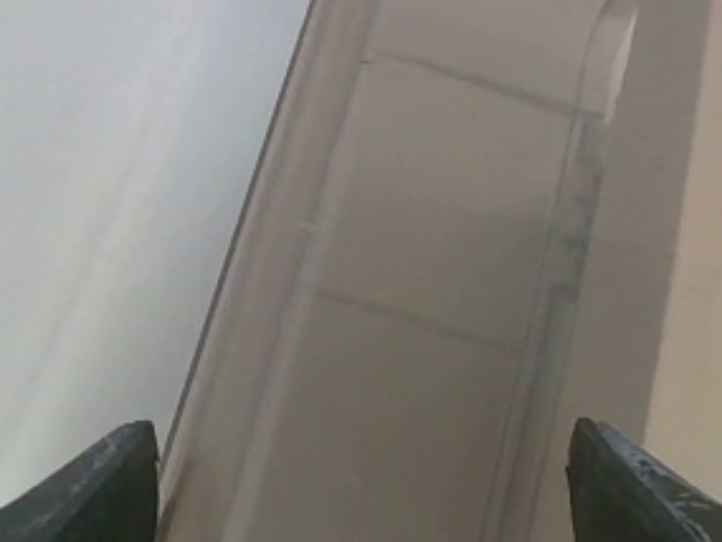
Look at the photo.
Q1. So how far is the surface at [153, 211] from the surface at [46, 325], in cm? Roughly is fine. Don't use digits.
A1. seven centimetres

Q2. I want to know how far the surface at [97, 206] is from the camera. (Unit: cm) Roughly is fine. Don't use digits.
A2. forty-four centimetres

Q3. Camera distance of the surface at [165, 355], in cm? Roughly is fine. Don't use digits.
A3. forty-three centimetres

